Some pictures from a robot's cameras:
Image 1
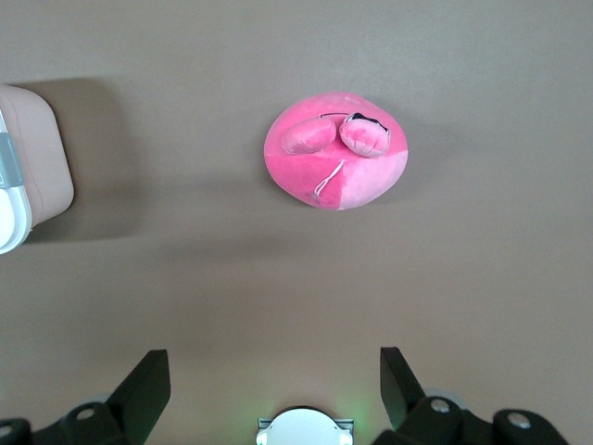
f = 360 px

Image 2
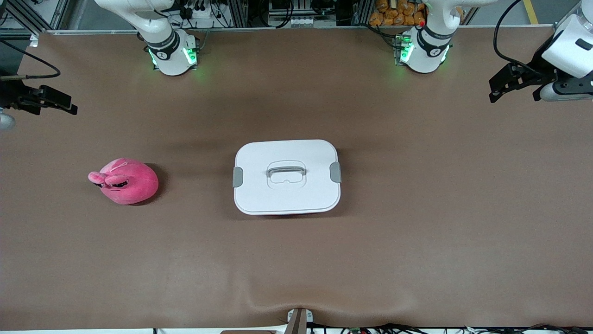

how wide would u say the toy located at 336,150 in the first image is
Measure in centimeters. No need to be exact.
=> Roughly 17 cm.
